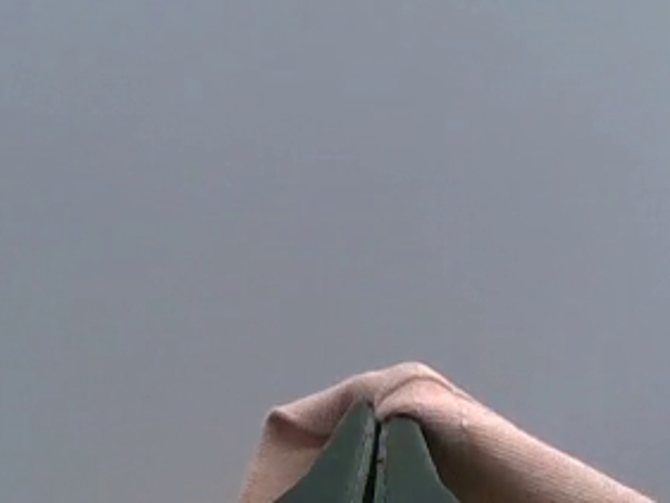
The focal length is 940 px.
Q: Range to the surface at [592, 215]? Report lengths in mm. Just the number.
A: 796
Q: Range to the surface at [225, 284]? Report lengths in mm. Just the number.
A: 758
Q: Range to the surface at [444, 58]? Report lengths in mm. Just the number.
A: 718
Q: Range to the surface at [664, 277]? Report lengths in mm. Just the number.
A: 836
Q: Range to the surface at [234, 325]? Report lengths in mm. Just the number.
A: 772
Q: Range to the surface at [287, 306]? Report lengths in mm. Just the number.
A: 774
